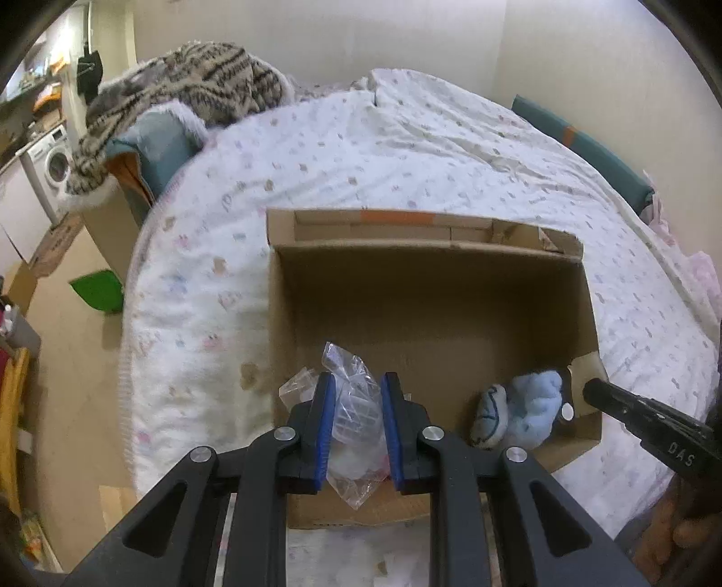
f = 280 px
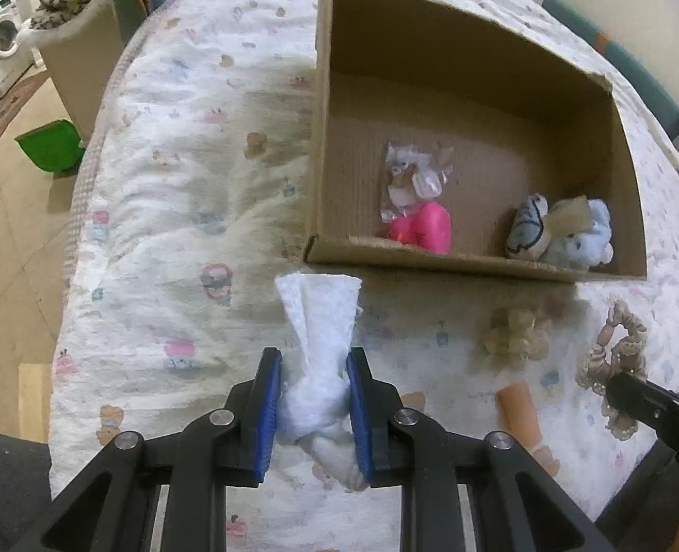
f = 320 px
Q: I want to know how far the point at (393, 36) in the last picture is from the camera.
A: 191 millimeters
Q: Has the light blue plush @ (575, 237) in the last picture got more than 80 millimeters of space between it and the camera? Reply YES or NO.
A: YES
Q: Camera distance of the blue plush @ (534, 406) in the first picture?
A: 195 millimeters
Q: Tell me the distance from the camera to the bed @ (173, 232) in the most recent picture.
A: 203 millimeters
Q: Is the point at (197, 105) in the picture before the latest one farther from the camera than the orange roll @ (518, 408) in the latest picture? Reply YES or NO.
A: YES
